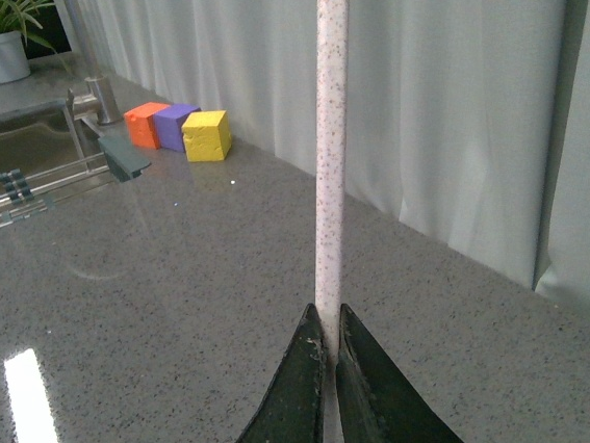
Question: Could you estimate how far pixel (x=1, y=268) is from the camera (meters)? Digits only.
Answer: 0.469

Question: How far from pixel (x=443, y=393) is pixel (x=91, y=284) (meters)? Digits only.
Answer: 0.354

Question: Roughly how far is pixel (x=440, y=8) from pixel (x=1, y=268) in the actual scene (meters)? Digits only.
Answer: 0.534

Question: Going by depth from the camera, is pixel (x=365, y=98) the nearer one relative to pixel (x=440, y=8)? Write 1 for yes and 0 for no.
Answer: 0

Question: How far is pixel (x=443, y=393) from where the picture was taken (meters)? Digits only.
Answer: 0.301

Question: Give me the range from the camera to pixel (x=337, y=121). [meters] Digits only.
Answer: 0.079

